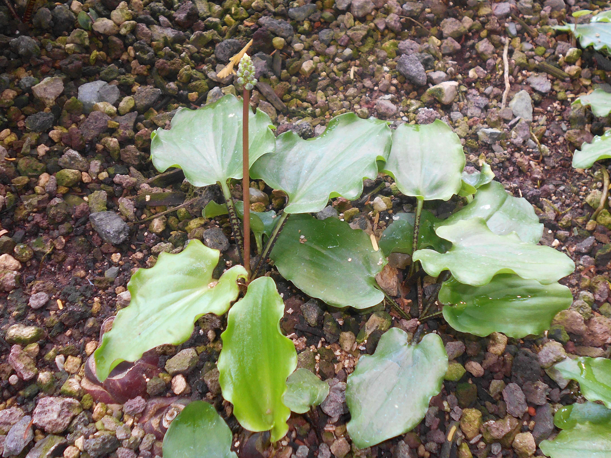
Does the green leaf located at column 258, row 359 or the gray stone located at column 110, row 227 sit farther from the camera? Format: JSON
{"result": "gray stone"}
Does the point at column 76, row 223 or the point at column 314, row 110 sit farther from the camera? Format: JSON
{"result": "point at column 314, row 110"}
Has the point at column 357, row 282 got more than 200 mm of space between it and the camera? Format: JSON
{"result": true}
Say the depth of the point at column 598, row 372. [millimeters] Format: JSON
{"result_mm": 291}
